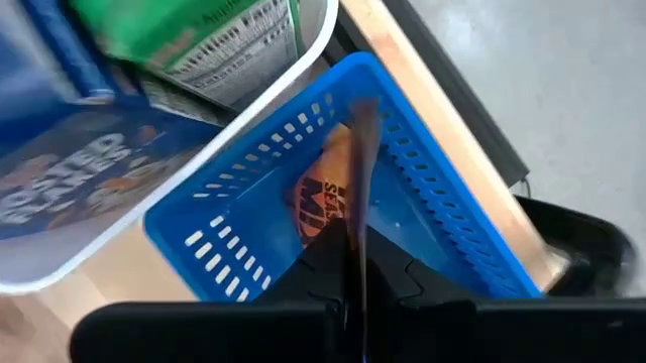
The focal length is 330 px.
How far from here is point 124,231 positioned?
0.613ft

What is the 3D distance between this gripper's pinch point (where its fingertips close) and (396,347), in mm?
51

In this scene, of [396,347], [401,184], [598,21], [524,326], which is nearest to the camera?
[524,326]

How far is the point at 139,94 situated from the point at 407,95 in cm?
14.0

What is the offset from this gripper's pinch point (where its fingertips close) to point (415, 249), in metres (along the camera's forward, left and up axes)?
(0.077, -0.043, -0.022)

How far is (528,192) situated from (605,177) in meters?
0.26

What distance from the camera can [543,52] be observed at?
3.305 ft

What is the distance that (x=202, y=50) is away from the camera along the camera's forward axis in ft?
0.24

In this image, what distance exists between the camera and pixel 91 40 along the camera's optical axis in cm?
6.3

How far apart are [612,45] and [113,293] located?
1397 mm

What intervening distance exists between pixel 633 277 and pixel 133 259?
10.15 inches

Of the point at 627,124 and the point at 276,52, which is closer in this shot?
the point at 276,52

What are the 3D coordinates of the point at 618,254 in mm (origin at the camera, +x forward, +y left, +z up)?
(159, -146, -37)

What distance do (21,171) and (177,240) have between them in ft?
0.23

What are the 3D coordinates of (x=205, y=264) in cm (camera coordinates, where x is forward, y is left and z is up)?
(14.3, 5.1, -3.8)

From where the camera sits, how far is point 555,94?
1.02 meters

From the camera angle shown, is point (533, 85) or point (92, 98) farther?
point (533, 85)

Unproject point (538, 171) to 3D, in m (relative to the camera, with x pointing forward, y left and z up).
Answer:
(1.039, -0.694, 0.022)

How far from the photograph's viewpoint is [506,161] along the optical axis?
0.56 metres

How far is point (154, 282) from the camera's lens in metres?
0.19

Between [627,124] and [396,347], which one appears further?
[627,124]

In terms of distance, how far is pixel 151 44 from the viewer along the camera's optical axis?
0.207 ft

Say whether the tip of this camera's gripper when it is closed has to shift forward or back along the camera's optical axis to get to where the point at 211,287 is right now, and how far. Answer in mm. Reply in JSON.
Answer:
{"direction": "forward", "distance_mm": 30}

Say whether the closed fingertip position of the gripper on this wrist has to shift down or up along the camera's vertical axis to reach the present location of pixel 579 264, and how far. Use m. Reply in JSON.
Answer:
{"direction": "down", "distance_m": 0.026}

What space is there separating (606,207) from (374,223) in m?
1.25

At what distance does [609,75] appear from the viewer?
3.334ft

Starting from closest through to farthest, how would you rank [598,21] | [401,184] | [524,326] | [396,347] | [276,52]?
[524,326] < [396,347] < [276,52] < [401,184] < [598,21]
